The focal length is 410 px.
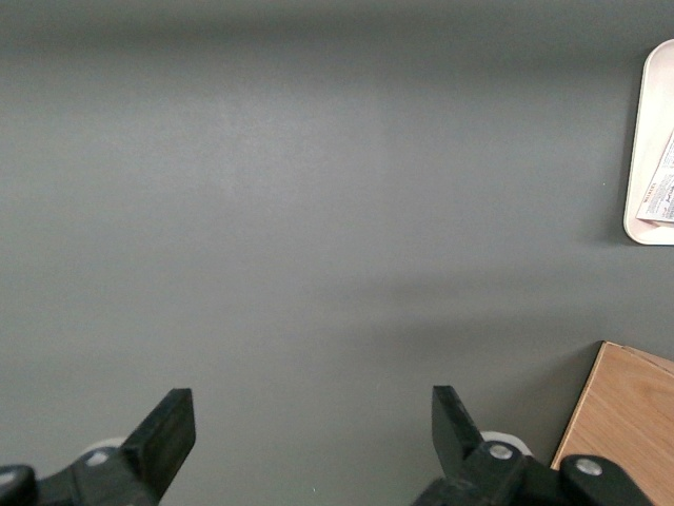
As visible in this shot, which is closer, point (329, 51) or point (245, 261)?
point (329, 51)

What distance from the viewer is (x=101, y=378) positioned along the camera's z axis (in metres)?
0.60

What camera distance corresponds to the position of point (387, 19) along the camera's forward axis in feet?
1.69

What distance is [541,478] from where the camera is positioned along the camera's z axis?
9.5 cm

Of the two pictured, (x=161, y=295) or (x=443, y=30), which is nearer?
(x=443, y=30)

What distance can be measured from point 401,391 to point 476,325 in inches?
5.79

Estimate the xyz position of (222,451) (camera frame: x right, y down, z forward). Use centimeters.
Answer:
(-18.0, 29.7, 62.6)

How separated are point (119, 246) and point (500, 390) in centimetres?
58.8

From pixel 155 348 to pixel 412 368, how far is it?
37.7 cm

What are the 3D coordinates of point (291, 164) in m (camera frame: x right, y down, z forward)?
(-0.065, -0.125, 0.547)

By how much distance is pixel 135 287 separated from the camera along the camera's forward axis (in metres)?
0.58

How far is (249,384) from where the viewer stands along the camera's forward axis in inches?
23.77

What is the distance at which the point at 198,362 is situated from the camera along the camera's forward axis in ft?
1.96

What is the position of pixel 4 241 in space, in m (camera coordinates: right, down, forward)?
(-0.422, -0.021, 0.512)

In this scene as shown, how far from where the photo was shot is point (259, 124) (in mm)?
537

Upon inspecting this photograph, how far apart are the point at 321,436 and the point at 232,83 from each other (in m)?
0.52

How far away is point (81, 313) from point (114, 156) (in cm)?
22.9

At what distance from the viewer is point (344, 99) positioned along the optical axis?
53.2 cm

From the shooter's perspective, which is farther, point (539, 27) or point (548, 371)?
point (548, 371)

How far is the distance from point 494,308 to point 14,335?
0.69 meters

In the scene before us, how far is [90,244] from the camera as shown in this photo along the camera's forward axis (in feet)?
1.86
